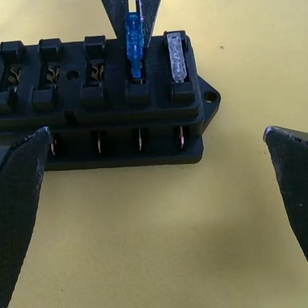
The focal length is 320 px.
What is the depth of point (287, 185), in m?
0.09
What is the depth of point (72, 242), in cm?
10.3
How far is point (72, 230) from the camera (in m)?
0.10
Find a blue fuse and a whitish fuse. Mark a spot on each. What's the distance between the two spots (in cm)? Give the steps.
Blue fuse: pixel (133, 40), depth ≈ 9.6 cm
Whitish fuse: pixel (176, 58), depth ≈ 10.2 cm
Offset in the image plane ≈ 1.5 cm
Depth offset = 10.2 - 9.6 = 0.6 cm
Distance = √(offset in the image plane² + depth offset²) = √(1.5² + 0.6²) = 1.6 cm
